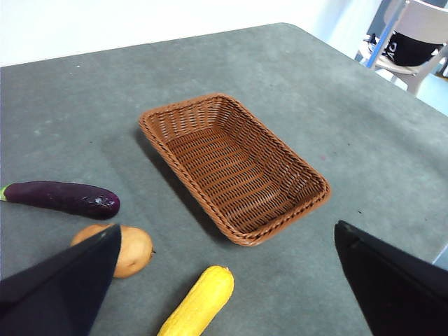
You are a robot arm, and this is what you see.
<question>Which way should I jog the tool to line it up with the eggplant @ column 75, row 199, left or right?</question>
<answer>left</answer>
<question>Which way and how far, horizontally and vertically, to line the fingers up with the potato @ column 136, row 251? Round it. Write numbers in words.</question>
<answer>left eleven centimetres, down fifteen centimetres</answer>
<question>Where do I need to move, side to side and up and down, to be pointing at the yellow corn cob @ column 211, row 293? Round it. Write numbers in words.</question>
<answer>left two centimetres, down nineteen centimetres</answer>
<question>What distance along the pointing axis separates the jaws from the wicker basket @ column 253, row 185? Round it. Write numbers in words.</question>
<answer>thirty-nine centimetres</answer>
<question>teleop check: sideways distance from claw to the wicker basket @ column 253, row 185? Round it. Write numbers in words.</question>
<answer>right four centimetres</answer>
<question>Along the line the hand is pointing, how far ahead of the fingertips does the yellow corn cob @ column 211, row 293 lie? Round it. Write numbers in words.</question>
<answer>seventeen centimetres</answer>
